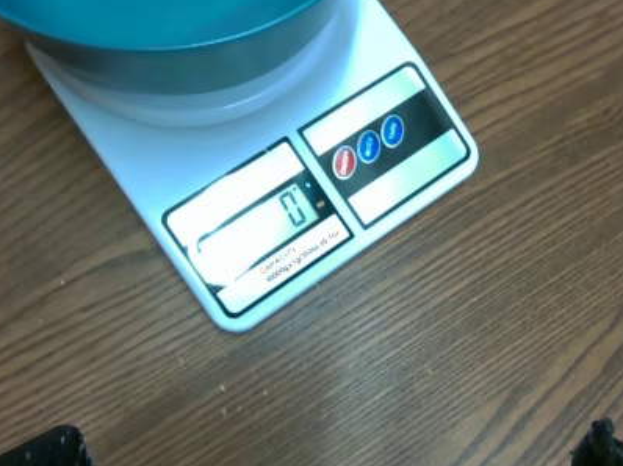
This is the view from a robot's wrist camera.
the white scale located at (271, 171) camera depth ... 230mm.
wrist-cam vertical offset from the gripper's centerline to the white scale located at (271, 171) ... 14mm up.
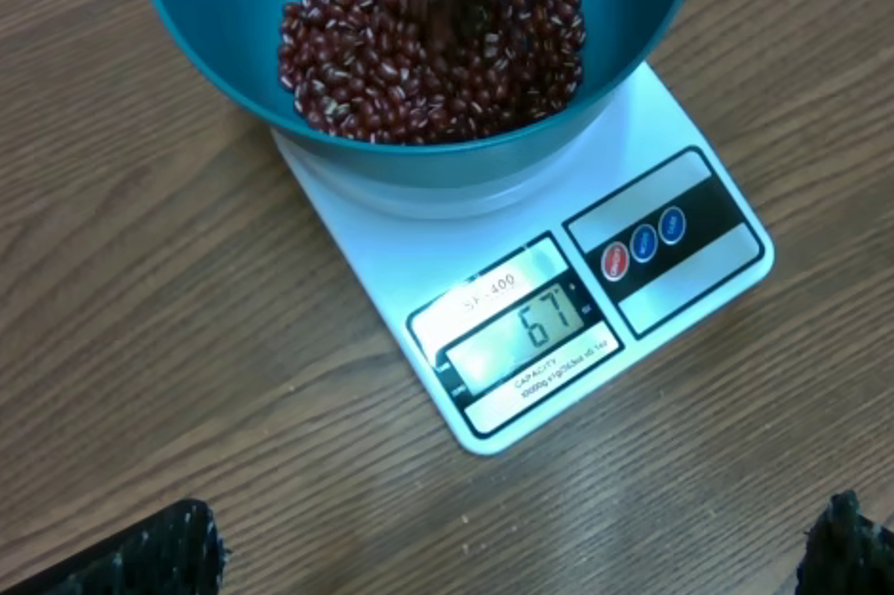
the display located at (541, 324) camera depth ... 241mm.
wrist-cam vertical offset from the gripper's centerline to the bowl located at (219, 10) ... 75mm up.
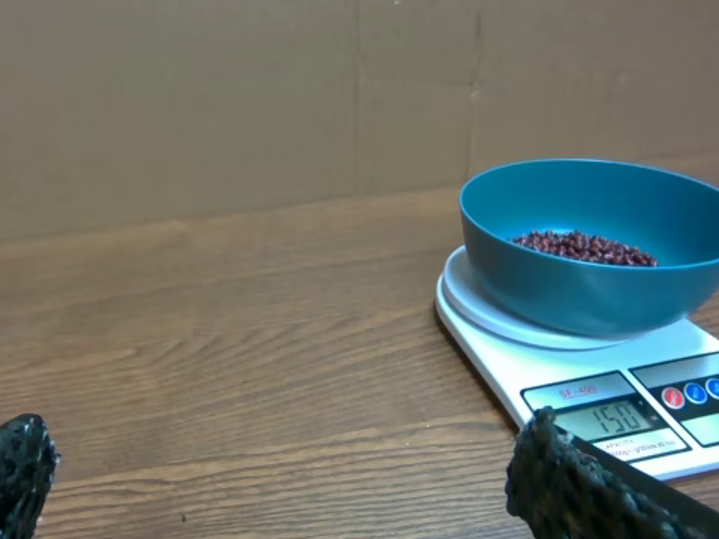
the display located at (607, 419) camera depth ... 270mm.
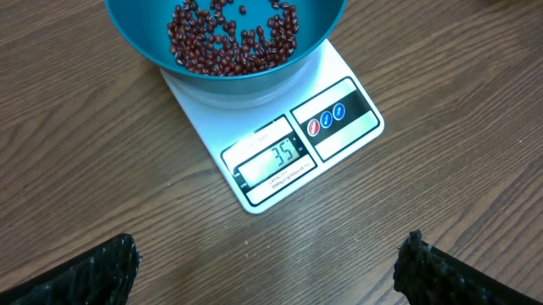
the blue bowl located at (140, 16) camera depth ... 207mm.
